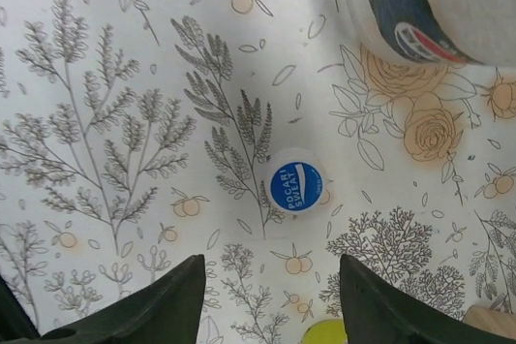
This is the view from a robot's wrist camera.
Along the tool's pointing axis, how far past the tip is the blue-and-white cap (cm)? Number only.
4.4
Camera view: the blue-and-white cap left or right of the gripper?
right
